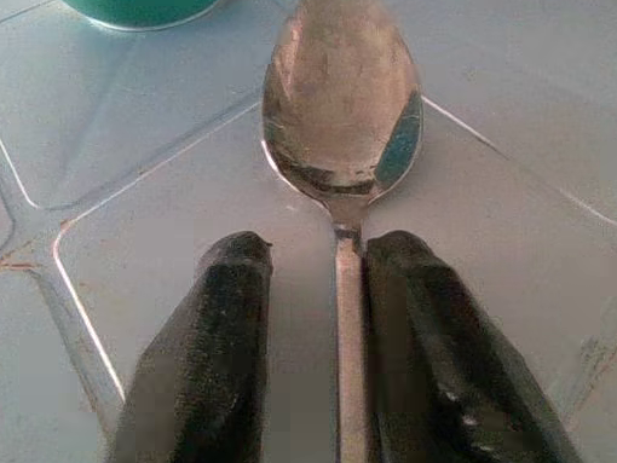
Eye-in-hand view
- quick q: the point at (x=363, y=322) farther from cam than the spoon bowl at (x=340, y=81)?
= No
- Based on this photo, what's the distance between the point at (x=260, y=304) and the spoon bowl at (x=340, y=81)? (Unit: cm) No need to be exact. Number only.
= 7
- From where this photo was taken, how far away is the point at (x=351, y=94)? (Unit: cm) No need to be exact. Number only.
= 13
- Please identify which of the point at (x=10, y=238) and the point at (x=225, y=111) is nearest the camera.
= point at (x=10, y=238)
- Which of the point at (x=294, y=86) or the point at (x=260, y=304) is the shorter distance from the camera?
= point at (x=260, y=304)
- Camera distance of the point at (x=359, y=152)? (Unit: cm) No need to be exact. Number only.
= 12
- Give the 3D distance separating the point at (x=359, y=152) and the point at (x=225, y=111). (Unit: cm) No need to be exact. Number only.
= 4
